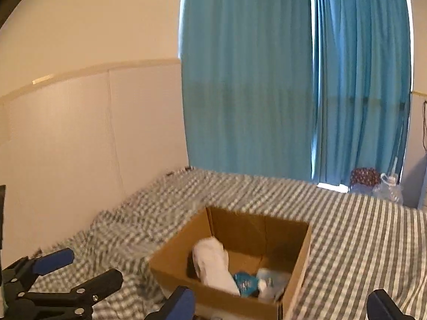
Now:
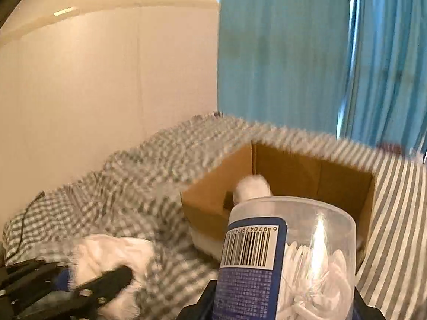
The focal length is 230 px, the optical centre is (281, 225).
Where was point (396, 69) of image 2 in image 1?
[362, 95]
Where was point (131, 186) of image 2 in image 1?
[114, 247]
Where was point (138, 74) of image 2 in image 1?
[112, 139]
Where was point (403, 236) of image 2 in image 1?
[348, 272]
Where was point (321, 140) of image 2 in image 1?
[279, 188]
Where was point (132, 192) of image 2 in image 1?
[116, 253]
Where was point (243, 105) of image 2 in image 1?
[214, 154]
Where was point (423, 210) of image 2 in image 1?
[372, 244]
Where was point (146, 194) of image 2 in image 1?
[127, 255]
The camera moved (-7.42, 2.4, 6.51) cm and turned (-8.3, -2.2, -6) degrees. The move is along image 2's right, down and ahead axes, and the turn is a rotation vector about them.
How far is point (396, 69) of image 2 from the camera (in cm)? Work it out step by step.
In image 1: (362, 95)
Lens distortion: too large to triangulate
Estimated depth ≈ 154.2 cm
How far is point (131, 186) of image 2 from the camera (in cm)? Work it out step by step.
In image 1: (114, 247)
Lens distortion: too large to triangulate
Estimated depth ≈ 37.7 cm
